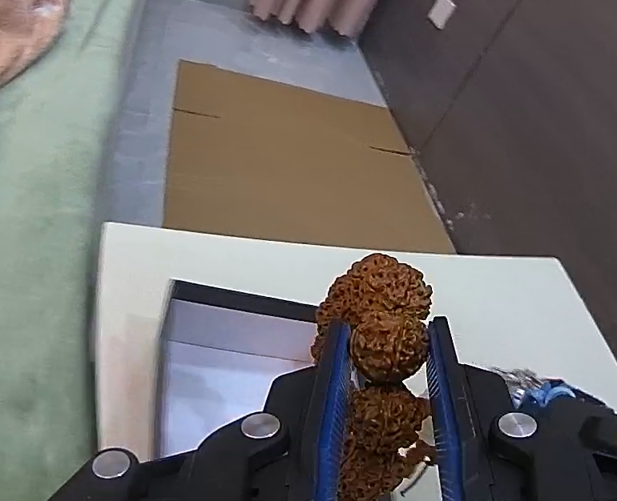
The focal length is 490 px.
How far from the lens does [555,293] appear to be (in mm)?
449

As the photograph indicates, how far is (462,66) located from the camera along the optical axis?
121.4 centimetres

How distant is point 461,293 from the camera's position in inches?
15.96

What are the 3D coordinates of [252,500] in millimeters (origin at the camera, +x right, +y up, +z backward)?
(-10, -40, -71)

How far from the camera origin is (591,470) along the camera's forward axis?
0.220 feet

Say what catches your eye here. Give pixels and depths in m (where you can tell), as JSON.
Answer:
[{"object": "white table", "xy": [528, 287], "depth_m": 0.441}, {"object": "open black jewelry box", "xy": [224, 327], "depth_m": 0.264}, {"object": "brown knobbly seed-bead bracelet", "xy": [380, 304]}, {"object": "bed", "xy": [7, 191], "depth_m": 0.301}]

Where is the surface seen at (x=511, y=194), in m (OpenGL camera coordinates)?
(0.452, 0.124, -1.031)

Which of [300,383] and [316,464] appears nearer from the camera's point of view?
[316,464]

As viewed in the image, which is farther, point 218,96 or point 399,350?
point 218,96

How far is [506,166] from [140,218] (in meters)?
0.797

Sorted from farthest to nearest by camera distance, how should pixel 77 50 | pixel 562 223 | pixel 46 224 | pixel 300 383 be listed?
pixel 562 223 → pixel 77 50 → pixel 46 224 → pixel 300 383

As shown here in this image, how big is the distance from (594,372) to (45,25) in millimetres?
629

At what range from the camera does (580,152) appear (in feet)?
2.802

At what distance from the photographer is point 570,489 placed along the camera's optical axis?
61mm

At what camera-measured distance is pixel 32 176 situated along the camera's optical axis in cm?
31.8

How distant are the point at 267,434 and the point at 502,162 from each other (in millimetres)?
1103

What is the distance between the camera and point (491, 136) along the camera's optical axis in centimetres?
109.7

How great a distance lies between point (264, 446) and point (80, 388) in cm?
22.0
